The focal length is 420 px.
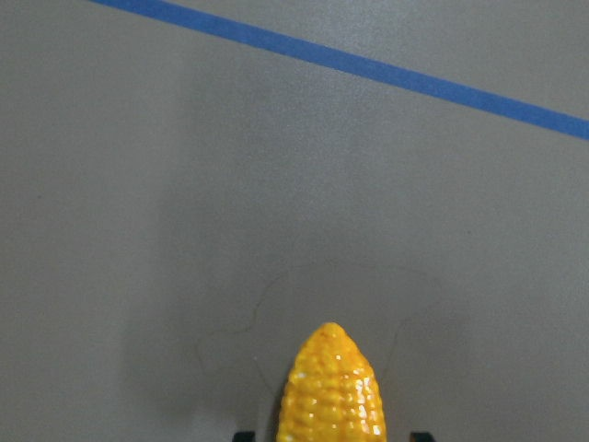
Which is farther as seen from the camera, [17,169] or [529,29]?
[529,29]

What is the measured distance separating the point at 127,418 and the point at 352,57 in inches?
7.45

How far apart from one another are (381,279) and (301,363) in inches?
2.12

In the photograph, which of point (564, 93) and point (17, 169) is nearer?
point (17, 169)

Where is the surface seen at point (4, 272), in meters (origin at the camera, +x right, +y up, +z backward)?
(-0.122, -0.022, -0.178)

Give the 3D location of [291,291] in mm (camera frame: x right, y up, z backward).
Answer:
(-1, -31, -186)

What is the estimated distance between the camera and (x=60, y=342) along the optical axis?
0.17 m

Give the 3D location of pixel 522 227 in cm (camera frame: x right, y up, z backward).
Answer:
(10.7, -0.4, -19.9)

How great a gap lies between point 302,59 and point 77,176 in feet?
0.38

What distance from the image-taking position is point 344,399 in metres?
0.15

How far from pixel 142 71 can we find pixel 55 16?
49mm

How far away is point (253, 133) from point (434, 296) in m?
0.11

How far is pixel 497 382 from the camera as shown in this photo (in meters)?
0.19

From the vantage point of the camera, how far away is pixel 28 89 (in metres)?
0.19

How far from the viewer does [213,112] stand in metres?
0.20

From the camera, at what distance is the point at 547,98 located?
0.21 meters

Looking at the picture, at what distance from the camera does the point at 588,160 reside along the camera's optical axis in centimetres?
20.8

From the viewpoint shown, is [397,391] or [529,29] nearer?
[397,391]

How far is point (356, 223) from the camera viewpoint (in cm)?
19.3

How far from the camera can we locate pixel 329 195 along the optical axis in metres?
0.19

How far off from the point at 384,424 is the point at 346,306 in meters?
0.05
